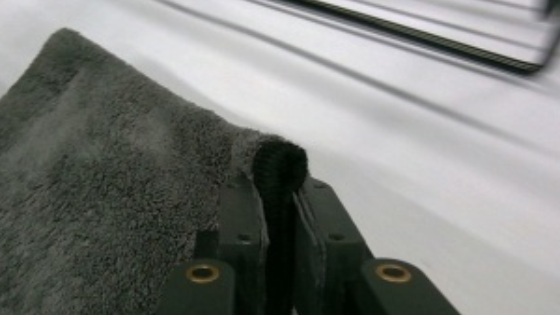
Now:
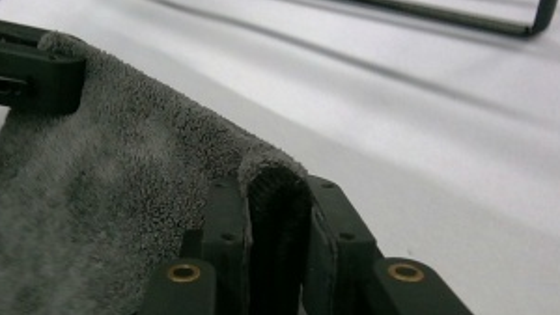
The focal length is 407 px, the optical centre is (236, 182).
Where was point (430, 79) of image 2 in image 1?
[440, 103]
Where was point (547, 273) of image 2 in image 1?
[557, 295]
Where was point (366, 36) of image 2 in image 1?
[378, 58]
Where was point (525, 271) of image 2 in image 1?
[536, 292]
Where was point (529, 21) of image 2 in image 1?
[533, 61]
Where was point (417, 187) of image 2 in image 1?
[428, 204]
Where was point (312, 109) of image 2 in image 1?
[323, 121]
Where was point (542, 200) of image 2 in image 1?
[550, 225]
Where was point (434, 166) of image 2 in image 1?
[445, 186]
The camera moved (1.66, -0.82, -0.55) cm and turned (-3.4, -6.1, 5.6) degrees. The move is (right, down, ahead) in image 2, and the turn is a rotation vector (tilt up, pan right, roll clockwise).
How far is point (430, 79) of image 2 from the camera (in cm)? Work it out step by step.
Same point in image 1: (440, 103)
Lens distortion: small
Without the rotation = (440, 103) rotated by (3.4, 6.1, -5.6) degrees = (490, 48)
Disparity in x = 490 - 430 = 60 px
Pixels from centre = 490 - 236 = 254 px
Depth = (focal length × move right - pixels from centre × move ahead) / disparity = (407 × 1.66 - 254 × (-0.55)) / 60 = (675.62 - (-139.7)) / 60 = 815.32 / 60 = 13.6 cm
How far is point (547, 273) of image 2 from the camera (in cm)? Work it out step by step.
Same point in image 1: (557, 295)
Lens distortion: small
Without the rotation = (557, 295) rotated by (3.4, 6.1, -5.6) degrees = (639, 243)
Disparity in x = 639 - 547 = 92 px
Pixels from centre = 639 - 236 = 403 px
Depth = (focal length × move right - pixels from centre × move ahead) / disparity = (407 × 1.66 - 403 × (-0.55)) / 92 = (675.62 - (-221.65)) / 92 = 897.27 / 92 = 9.8 cm
